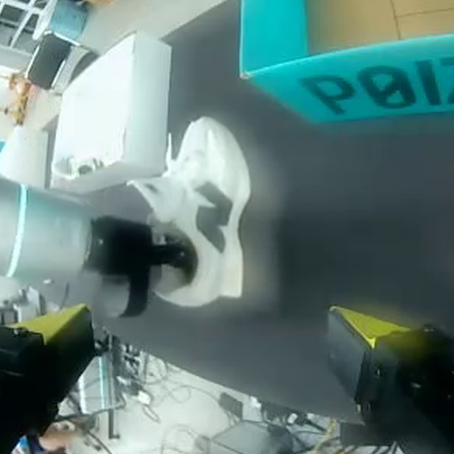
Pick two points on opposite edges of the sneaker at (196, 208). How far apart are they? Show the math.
Physical size ≈ 23.7 cm
Opposite edges: (180, 144), (218, 296)
Size in the image = sqrt((218 - 180)^2 + (296 - 144)^2) = 157 px
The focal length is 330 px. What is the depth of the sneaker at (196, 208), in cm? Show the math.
Depth = focal length * physical size / size in the image = 330 * 23.7 / 157 = 49.8 cm
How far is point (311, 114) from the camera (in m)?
0.393
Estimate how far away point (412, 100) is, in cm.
29.4
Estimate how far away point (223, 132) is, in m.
0.492
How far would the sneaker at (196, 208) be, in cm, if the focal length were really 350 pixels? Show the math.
Depth = focal length * physical size / size in the image = 350 * 23.7 / 157 = 52.8 cm
